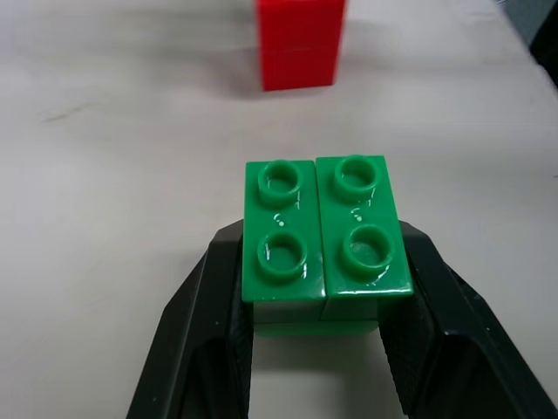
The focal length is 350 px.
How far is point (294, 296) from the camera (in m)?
0.066
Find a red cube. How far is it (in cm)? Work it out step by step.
Pixel: (298, 44)
Edge pixels: (258, 45), (340, 45)
Size in pixels = 340 − 258 = 82 px
Real size ≈ 3.1 cm
Distance from the camera = focal length × real size ÷ size in pixels = 350 × 3.1 ÷ 82 = 13.2 cm
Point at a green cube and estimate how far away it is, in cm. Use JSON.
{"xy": [324, 236], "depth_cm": 7.1}
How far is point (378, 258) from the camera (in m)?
0.069
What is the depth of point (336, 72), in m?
0.151
